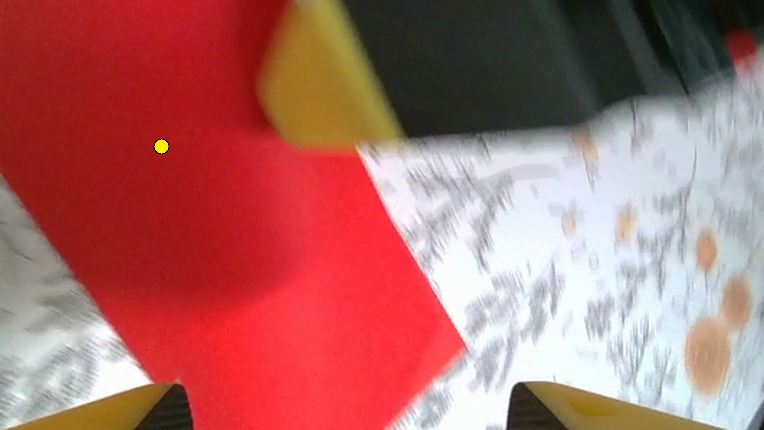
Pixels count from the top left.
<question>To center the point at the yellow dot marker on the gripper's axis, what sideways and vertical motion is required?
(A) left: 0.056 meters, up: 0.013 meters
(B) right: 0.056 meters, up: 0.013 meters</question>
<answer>A</answer>
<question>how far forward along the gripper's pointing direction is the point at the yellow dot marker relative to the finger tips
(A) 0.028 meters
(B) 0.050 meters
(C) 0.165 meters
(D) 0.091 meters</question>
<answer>D</answer>
